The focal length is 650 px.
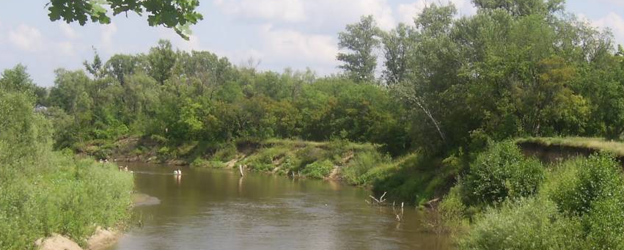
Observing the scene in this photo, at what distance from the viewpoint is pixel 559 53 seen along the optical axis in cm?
4691

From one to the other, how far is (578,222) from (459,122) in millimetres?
24250

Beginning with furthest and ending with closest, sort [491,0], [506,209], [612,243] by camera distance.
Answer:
[491,0]
[506,209]
[612,243]

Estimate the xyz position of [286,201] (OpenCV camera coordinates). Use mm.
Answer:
(-1941, 5775, 49197)

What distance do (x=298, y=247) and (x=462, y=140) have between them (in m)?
19.7

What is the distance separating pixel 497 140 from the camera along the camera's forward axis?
4152 cm

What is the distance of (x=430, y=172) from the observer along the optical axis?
49743 millimetres

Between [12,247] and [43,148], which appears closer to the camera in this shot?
[12,247]

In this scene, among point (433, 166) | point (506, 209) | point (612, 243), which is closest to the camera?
point (612, 243)

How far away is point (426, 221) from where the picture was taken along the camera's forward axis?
124 feet

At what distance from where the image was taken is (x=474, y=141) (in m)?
43.0

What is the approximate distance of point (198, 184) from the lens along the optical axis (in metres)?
62.3

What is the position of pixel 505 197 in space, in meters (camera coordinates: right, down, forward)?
(9.25, 3.47, 31.10)

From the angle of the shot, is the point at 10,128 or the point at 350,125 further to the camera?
the point at 350,125

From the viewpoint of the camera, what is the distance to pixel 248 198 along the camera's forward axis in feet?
168

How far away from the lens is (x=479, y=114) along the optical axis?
4367 centimetres

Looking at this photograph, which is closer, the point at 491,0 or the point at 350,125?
the point at 491,0

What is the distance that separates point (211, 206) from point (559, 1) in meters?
41.0

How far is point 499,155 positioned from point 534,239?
36.3ft

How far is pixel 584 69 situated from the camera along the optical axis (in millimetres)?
45605

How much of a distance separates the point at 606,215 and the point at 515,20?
41151 mm

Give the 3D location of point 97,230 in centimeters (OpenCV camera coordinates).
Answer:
(-1044, 515, 3162)

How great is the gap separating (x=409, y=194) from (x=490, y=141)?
1207 cm
